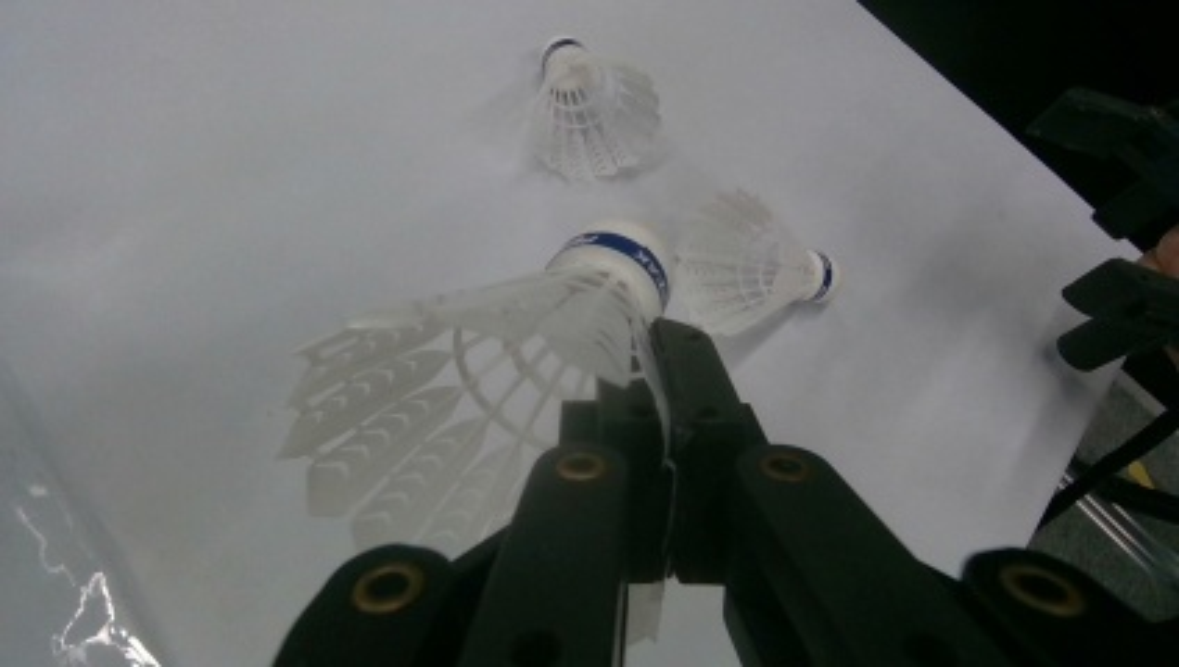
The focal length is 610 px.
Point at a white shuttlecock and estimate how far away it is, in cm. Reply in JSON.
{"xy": [596, 112], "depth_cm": 31.3}
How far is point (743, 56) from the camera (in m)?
0.387
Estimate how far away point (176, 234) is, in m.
0.234
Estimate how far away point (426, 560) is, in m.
0.060
